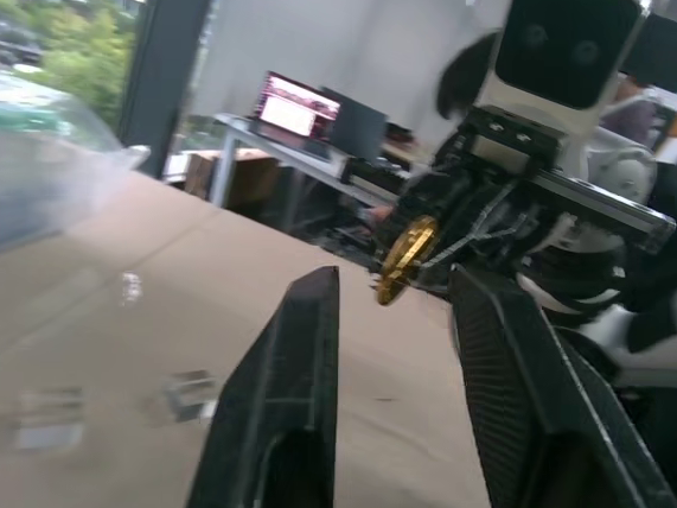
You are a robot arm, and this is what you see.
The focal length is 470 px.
What's the distance to the surface at (394, 294) from the camera position? Answer: 4.2 in
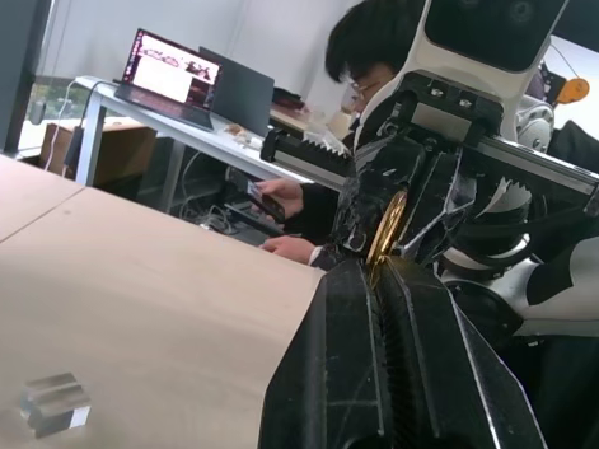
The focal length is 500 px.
What's the distance to the surface at (52, 393) from the camera position? Answer: 12.0 in
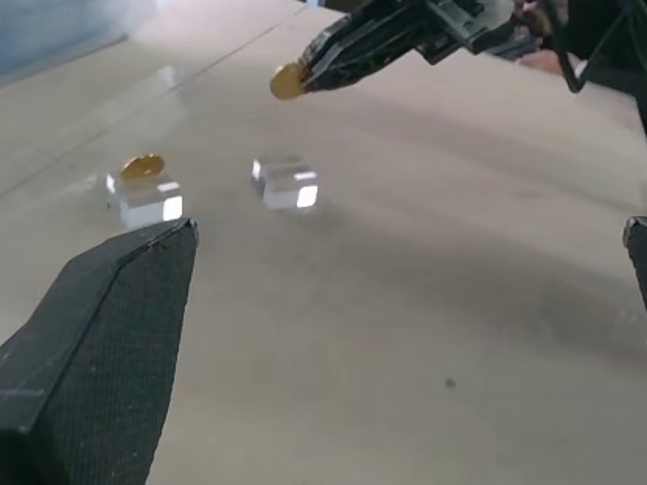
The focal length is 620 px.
What's the distance to the surface at (134, 334) from the camera position? Answer: 3.0 in
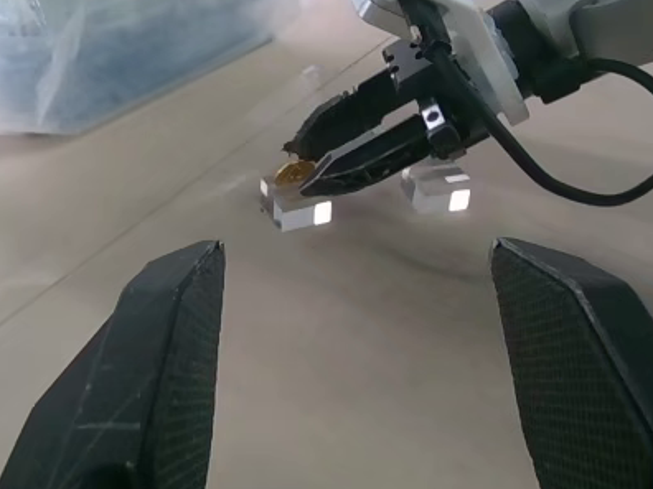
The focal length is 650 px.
What's the distance to the surface at (32, 7) from the camera position? Answer: 15.1 in
